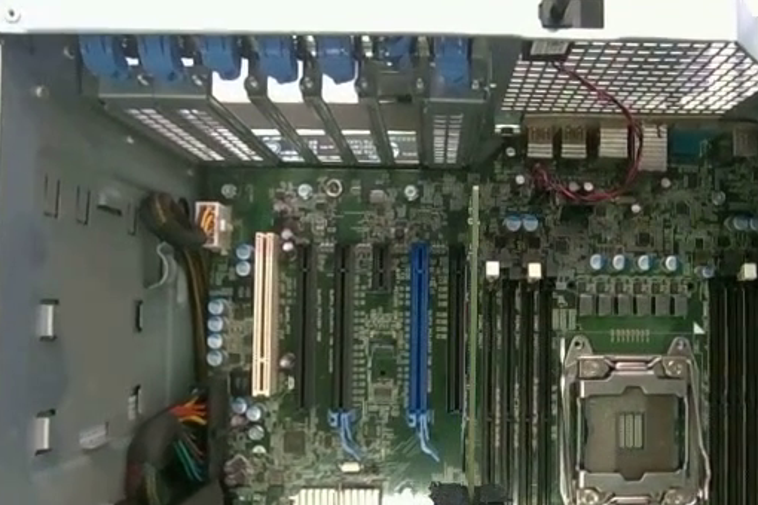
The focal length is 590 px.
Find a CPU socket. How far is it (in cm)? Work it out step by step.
Position in the image: (630, 424)
Edges: (559, 430), (702, 430)
Size in the image = 702 - 559 = 143 px
Physical size ≈ 7.8 cm
Depth = focal length · physical size / size in the image = 590 · 7.8 / 143 = 32.2 cm
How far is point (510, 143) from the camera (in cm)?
32.1
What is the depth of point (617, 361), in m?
0.317
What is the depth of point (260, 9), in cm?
17.2
